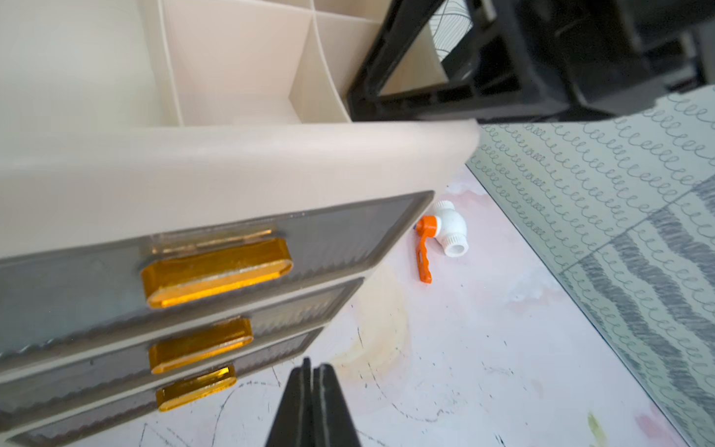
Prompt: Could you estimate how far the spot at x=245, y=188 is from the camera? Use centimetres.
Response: 9.1 centimetres

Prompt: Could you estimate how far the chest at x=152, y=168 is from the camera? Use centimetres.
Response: 7.0 centimetres

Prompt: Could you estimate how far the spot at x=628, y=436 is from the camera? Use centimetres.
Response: 42.8 centimetres

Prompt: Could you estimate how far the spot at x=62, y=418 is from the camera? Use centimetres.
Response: 16.8 centimetres

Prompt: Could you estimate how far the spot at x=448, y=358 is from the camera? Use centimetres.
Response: 38.5 centimetres

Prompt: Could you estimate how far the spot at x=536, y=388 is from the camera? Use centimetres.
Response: 41.3 centimetres

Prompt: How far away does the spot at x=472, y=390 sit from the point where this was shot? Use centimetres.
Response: 37.6 centimetres

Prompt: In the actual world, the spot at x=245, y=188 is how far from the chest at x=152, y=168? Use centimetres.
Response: 2.6 centimetres

